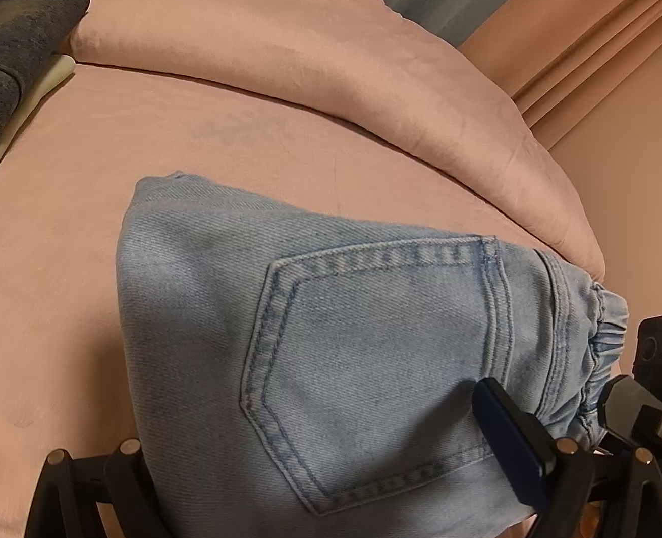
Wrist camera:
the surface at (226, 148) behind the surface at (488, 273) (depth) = 11.1 centimeters.
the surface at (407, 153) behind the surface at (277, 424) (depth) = 26.6 centimeters.
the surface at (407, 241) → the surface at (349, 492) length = 8.4 centimeters.
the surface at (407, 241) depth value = 9.5 centimeters.
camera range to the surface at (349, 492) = 8.3 centimeters.
